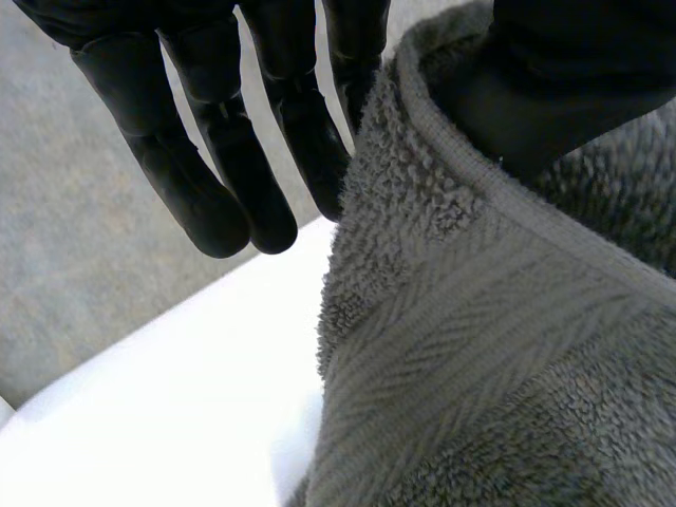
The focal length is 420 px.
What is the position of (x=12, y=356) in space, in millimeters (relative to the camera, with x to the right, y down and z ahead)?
(-450, 137, 565)

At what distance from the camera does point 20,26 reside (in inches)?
20.14

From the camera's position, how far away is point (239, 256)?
64.3cm

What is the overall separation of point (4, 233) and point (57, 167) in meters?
0.110

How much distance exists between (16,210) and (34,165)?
2.54 inches

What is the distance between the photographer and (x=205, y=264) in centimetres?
63.2

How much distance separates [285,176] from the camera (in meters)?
0.652

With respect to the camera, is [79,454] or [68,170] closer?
[79,454]

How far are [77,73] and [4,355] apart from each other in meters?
0.394

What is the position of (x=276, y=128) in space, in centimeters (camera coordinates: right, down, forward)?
(-9.6, -19.7, 63.4)

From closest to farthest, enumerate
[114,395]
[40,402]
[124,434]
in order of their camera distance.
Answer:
[124,434] < [114,395] < [40,402]

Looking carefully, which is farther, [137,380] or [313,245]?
[313,245]

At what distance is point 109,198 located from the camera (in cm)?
57.4

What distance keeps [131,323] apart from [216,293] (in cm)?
14.6

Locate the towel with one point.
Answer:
(496, 359)

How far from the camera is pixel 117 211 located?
58.1cm

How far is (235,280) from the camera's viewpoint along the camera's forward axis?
0.589m

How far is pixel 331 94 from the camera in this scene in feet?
2.146
